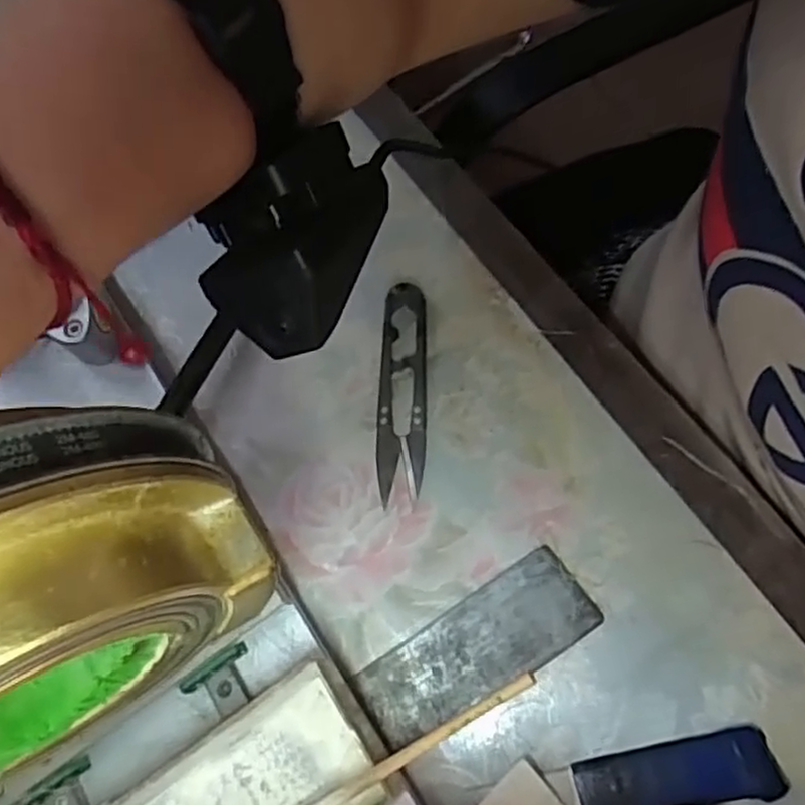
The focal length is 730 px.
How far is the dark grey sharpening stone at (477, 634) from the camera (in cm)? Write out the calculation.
Edge pixels: (375, 722), (577, 582)
Real size ~ 9.9 cm
Apparent size = sqrt((577 - 375)**2 + (722 - 582)**2) = 246 px
Depth = focal length * real size / apparent size = 730 * 9.9 / 246 = 29.4 cm
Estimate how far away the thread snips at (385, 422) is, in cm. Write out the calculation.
Edge pixels: (410, 283), (410, 498)
Real size ~ 9.8 cm
Apparent size = 498 - 283 = 215 px
Depth = focal length * real size / apparent size = 730 * 9.8 / 215 = 33.3 cm
